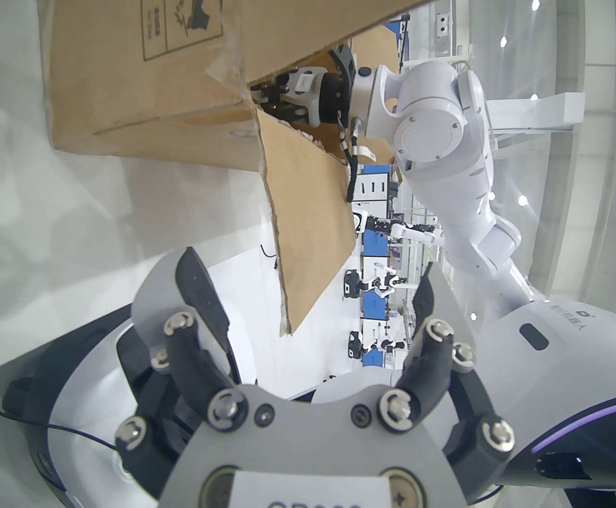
Query: I'm trying to tell which is farther from the camera, the surface at column 267, row 43 or the surface at column 561, row 300.
Result: surface at column 561, row 300
Query: If you measured straight from the surface at column 267, row 43 to the surface at column 115, row 357 with a ruler, what would you get? In m, please.
Result: 0.617
Query: Which is farther out, the surface at column 554, row 341 or the surface at column 114, row 55?
Result: surface at column 554, row 341
Query: Estimate how far from the lens the surface at column 68, row 384 is. In m, please.
Result: 0.392
